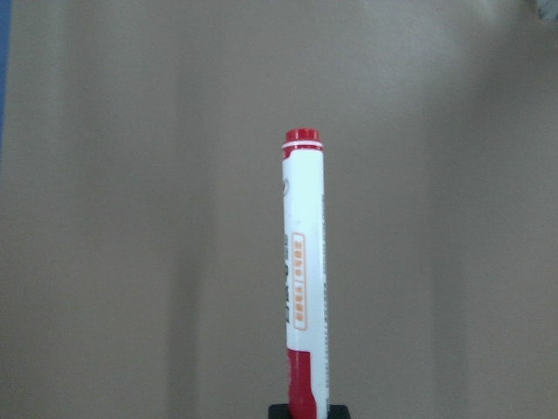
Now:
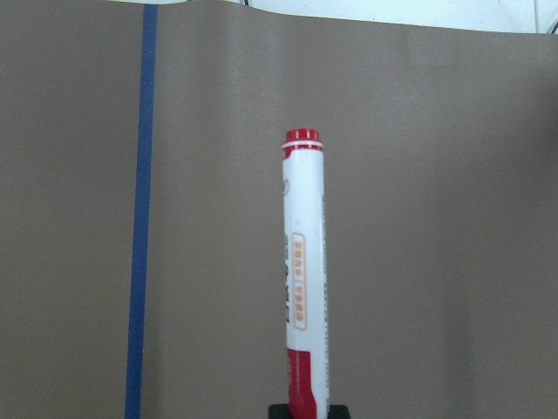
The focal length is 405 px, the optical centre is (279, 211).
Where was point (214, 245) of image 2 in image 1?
[81, 208]
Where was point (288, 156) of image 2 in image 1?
moved
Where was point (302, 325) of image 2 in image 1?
moved
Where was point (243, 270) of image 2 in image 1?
[114, 236]
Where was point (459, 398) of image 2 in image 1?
[361, 388]
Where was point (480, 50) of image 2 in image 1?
out of view
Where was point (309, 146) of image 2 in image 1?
moved
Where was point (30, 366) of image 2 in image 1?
out of view
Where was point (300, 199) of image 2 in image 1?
moved
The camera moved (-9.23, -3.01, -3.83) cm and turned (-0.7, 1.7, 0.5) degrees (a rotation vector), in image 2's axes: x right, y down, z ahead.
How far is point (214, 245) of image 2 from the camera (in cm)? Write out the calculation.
Same point in image 1: (81, 208)
Lens distortion: small
With the camera's turn undone = (81, 208) rotated by (0.7, -1.7, -0.5) degrees = (66, 205)
Parallax in x = 66 - 214 = -148 px
Pixels from centre = 66 - 279 = -213 px
Depth = (focal length × move right - pixels from centre × move ahead) / parallax = (405 × (-9.23) - (-213) × (-3.83)) / (-148) = (-3738.15 - 815.79) / (-148) = -4553.94 / (-148) = 30.8 cm
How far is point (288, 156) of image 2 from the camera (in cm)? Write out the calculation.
Same point in image 1: it moved, so can't triangulate
Depth ≈ 13.7 cm
